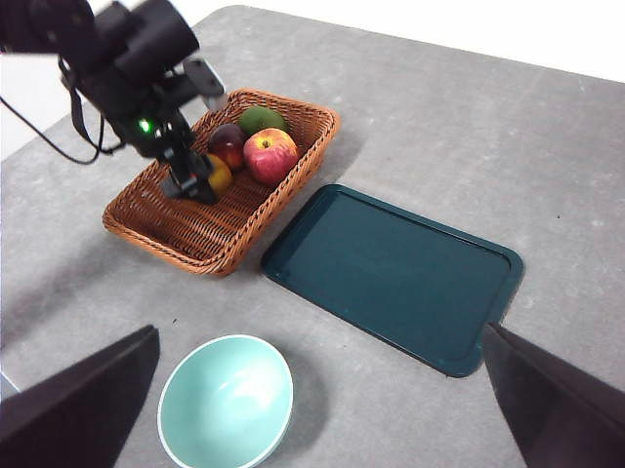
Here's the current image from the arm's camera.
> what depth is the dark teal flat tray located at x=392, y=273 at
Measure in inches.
19.6 inches
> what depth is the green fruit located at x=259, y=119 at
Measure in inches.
23.7 inches
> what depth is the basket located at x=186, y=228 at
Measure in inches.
22.7 inches
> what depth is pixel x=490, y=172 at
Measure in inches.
22.6 inches
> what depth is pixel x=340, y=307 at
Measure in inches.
18.9 inches
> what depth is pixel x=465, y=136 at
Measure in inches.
24.4 inches
